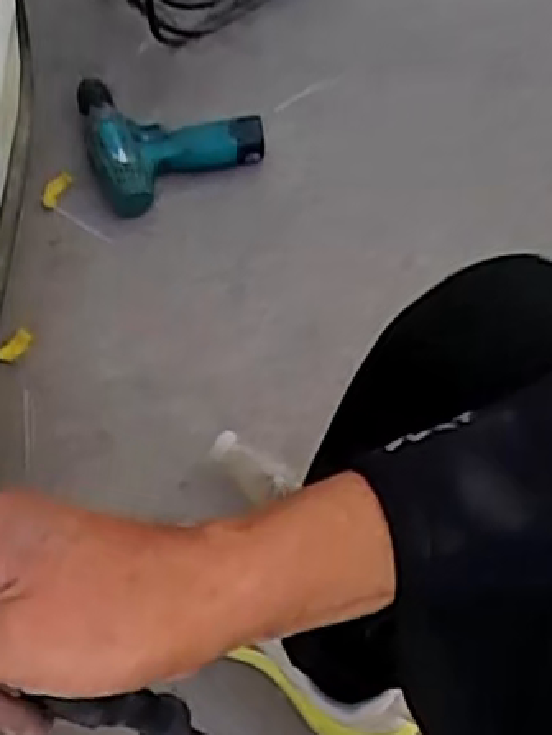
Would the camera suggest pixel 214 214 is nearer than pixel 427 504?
No

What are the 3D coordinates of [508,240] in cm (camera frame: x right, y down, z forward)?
(25.6, -13.9, 112.1)

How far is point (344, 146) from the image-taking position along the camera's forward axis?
1.143 meters

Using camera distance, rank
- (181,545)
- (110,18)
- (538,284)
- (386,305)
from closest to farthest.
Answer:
(181,545)
(538,284)
(386,305)
(110,18)

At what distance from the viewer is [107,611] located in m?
0.286

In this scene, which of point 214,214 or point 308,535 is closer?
point 308,535

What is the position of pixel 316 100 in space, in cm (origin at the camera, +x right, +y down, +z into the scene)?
(4.5, -30.6, 116.8)

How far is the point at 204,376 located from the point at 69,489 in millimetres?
178

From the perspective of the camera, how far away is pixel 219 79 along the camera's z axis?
47.97 inches

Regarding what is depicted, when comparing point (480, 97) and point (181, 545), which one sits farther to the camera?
point (480, 97)

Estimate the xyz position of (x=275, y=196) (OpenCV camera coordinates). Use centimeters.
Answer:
(-0.2, -18.6, 109.2)

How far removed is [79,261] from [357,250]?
30.1 centimetres

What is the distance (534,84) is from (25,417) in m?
0.790

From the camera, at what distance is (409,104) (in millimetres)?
1169

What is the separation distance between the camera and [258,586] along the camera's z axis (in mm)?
312

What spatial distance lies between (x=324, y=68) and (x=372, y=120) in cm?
19.4

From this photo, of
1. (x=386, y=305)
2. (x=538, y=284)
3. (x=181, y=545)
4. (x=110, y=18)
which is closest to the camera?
(x=181, y=545)

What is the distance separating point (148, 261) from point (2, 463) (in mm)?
272

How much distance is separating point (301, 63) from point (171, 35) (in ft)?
0.657

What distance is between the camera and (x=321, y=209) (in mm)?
1096

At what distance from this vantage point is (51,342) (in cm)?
99.9

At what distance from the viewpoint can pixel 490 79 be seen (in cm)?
126.9

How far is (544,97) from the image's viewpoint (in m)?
1.334
